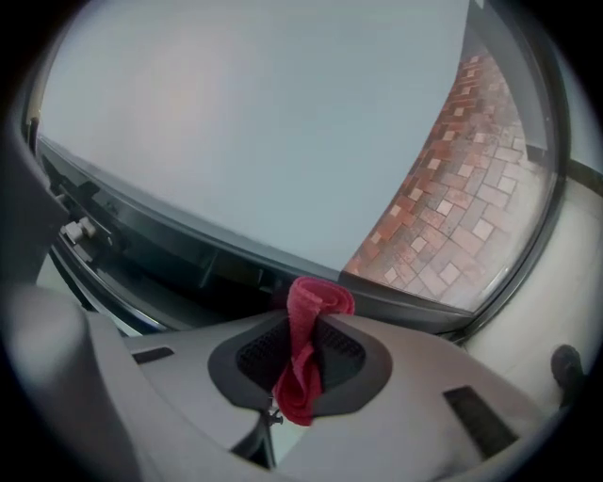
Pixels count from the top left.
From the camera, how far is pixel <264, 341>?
70 millimetres
